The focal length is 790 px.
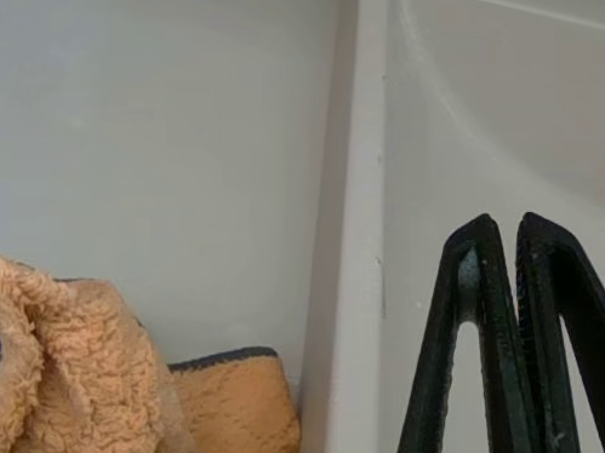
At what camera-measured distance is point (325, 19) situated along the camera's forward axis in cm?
46.7

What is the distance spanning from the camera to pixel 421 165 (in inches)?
16.71

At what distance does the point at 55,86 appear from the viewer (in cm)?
40.5

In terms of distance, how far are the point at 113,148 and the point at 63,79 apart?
5.0 centimetres

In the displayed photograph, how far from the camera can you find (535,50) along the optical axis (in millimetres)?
438

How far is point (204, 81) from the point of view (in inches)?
16.60

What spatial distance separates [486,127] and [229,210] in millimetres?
169

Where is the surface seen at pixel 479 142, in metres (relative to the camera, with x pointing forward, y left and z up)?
(0.448, -0.103, 0.049)

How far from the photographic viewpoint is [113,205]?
1.194ft

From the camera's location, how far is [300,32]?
45.7cm

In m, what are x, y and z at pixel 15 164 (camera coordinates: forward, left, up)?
(0.371, 0.122, 0.026)

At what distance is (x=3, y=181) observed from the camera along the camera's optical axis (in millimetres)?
365

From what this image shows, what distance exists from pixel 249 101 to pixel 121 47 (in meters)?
0.070

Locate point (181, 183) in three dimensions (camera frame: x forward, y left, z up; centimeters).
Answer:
(37.7, 5.3, 1.9)

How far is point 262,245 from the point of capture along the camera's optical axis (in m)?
0.359

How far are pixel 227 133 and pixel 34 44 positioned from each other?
0.349ft
